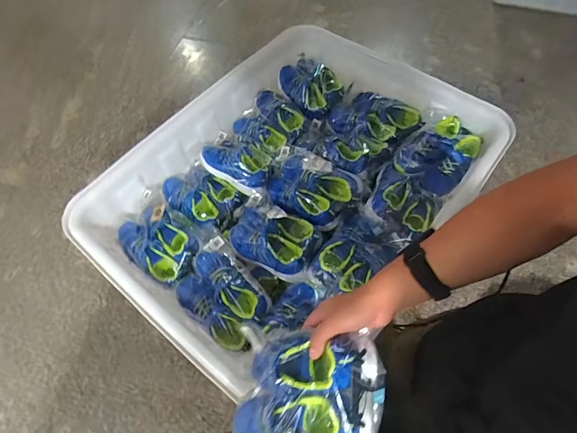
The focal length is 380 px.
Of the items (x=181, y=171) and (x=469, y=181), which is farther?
(x=181, y=171)

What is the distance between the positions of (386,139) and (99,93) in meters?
1.614

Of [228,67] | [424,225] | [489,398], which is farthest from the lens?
[228,67]

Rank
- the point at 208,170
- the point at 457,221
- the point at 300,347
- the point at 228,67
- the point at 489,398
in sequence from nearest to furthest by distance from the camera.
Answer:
the point at 489,398, the point at 457,221, the point at 300,347, the point at 208,170, the point at 228,67

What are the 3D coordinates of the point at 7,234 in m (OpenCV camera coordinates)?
(-1.217, 0.080, 1.640)

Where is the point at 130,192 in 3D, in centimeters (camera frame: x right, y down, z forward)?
(-42.1, -6.3, 101.1)

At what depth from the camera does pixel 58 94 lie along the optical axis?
1.995 metres

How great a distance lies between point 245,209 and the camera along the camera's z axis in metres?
1.009

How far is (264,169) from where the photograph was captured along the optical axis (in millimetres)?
1032

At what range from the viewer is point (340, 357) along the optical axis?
0.471 m

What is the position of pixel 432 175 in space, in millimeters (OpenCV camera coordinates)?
(385, -110, 1016)

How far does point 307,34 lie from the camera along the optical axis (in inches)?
46.91

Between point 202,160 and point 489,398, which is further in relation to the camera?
point 202,160

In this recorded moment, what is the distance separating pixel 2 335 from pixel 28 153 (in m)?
0.892

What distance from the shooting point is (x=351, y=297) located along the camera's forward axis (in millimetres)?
521

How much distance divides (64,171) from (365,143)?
1465 mm

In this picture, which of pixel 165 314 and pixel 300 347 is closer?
pixel 300 347

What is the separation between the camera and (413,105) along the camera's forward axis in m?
1.114

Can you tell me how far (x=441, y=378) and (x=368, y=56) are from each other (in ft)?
3.179

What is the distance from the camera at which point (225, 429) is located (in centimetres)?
124.0

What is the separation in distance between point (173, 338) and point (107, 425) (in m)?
0.780

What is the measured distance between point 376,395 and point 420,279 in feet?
0.572

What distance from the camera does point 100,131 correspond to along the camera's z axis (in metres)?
1.880
